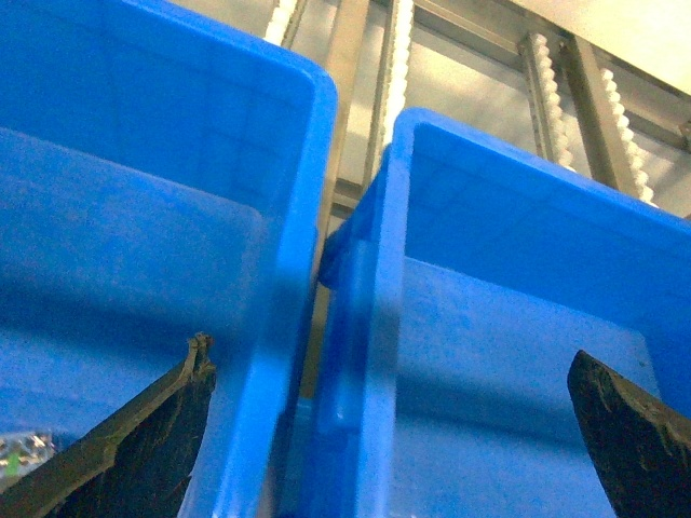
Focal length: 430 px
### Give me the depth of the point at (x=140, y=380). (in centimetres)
30.1 cm

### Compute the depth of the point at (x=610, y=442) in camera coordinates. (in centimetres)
8.6 cm

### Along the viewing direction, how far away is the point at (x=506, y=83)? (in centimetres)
87.1 cm

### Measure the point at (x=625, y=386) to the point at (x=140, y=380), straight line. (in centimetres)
30.0 cm

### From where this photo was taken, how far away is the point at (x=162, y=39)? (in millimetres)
255 mm

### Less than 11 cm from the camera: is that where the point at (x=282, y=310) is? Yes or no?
no

